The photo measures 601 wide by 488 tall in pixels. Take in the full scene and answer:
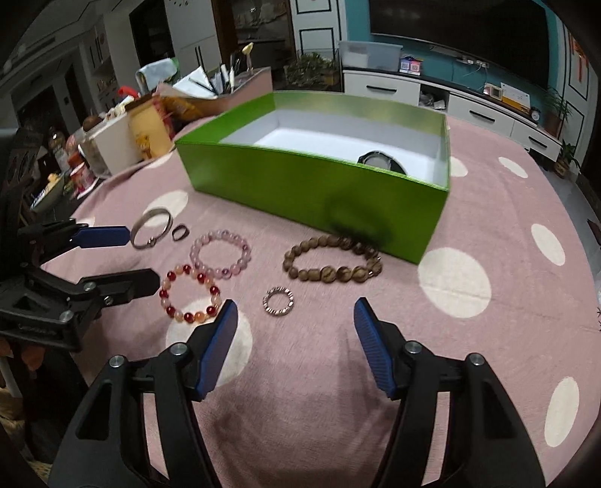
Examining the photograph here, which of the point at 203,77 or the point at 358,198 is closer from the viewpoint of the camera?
the point at 358,198

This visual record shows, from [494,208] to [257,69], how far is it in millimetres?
604

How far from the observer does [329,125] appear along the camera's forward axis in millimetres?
325

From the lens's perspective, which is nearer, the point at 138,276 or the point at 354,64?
the point at 138,276

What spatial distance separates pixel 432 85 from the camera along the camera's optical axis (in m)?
1.174

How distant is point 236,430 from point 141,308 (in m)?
0.132

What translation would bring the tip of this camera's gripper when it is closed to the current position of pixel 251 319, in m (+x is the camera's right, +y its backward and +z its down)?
(-0.033, -0.026, 0.017)

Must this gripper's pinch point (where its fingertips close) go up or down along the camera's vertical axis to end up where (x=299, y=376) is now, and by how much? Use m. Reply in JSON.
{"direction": "down", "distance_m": 0.045}

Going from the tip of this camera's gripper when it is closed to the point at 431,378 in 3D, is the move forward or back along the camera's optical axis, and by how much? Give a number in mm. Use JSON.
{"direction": "back", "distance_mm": 72}

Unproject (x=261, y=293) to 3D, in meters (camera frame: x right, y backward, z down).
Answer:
(-0.027, -0.168, 0.037)

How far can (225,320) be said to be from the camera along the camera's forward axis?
101 mm

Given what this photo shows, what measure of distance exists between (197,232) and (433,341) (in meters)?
0.228

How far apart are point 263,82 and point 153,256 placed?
0.506 meters

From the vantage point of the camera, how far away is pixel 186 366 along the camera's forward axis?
6.8 cm

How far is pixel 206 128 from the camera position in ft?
0.827

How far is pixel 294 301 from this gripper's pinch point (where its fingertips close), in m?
0.033

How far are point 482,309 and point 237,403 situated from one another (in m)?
0.190

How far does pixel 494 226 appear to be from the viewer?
185 mm

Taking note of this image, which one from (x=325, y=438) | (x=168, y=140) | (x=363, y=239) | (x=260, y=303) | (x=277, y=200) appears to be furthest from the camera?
(x=168, y=140)

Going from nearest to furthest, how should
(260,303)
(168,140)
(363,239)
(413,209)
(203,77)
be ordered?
(413,209), (260,303), (363,239), (168,140), (203,77)

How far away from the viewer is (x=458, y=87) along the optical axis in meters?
1.135

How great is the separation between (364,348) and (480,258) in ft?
0.506

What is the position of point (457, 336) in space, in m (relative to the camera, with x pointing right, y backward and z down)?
(0.113, -0.125, 0.066)

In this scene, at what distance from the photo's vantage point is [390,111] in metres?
0.260

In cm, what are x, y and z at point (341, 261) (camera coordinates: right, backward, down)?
(3.5, -18.1, 1.4)

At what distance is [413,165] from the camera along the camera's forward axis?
264mm

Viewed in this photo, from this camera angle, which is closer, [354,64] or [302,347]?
[302,347]
